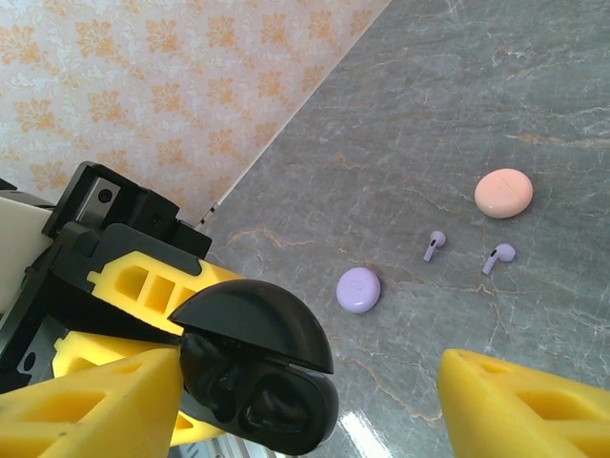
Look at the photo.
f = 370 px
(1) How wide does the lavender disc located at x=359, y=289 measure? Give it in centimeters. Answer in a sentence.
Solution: The real-world width of the lavender disc located at x=359, y=289 is close to 4.9 centimetres.
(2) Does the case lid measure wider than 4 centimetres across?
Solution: No
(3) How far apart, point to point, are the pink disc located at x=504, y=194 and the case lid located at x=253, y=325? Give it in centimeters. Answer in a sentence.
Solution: The actual distance between the pink disc located at x=504, y=194 and the case lid is close to 32.2 centimetres.
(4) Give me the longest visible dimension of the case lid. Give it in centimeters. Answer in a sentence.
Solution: The true length of the case lid, not its pixel size, is 3.7 centimetres.
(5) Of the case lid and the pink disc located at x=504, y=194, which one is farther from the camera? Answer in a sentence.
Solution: Between the case lid and the pink disc located at x=504, y=194, the one that lies farther from the camera is the pink disc.
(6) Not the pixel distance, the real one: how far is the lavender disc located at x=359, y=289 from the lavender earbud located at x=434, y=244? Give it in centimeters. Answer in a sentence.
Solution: Between the lavender disc located at x=359, y=289 and the lavender earbud, the distance is 8.8 centimetres.
